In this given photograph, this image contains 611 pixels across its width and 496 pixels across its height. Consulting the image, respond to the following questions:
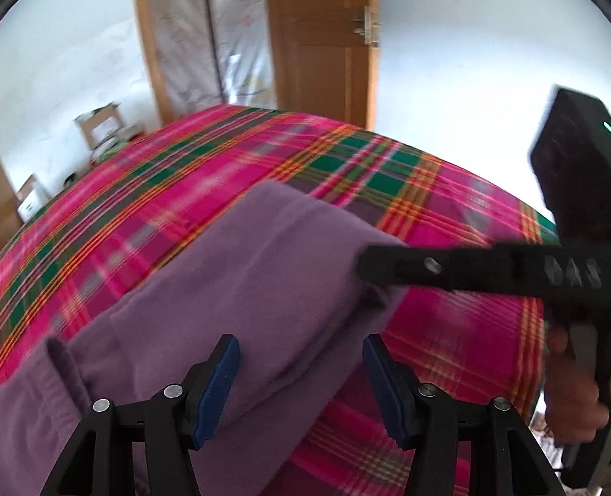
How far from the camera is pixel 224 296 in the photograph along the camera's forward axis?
14.8cm

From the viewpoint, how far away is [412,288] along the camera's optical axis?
0.174 m

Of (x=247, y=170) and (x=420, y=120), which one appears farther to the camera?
(x=420, y=120)

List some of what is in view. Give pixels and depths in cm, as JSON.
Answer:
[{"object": "purple garment", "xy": [237, 285], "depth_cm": 15.0}, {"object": "plaid bed", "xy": [454, 319], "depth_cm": 15.5}]

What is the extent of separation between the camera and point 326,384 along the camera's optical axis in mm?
124

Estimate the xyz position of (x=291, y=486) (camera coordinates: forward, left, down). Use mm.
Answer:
(93, 7, 121)

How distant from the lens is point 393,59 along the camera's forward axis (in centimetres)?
97.0

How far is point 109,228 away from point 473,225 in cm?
40.0

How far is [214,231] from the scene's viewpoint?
0.597 feet

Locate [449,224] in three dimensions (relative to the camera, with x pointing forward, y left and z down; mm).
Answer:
(222, -135, -25)

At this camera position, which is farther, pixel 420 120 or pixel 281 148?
pixel 420 120

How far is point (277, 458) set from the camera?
0.097 m

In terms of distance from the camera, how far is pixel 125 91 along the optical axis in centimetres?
91.1

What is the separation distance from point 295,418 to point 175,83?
5.793 feet

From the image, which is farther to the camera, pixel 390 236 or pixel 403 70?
pixel 403 70

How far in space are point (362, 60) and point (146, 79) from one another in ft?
3.366

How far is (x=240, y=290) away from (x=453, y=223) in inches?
7.79

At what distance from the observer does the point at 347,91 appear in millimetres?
1013
